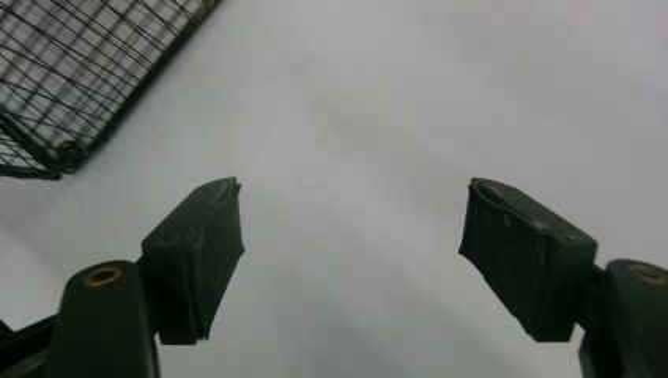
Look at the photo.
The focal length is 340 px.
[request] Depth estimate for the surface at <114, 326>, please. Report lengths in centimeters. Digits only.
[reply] 5.1
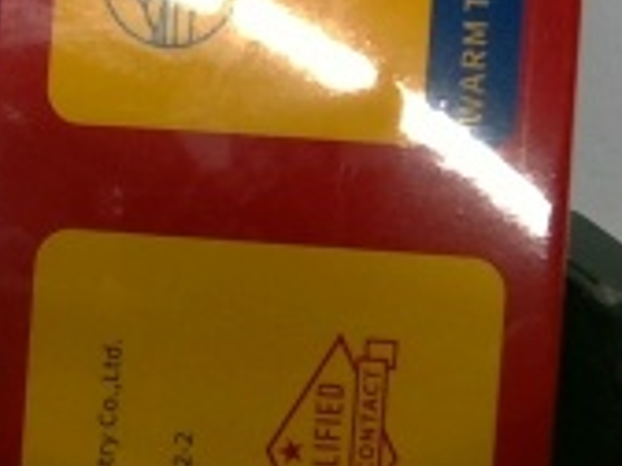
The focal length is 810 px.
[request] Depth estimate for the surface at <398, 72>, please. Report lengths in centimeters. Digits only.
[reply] 6.6
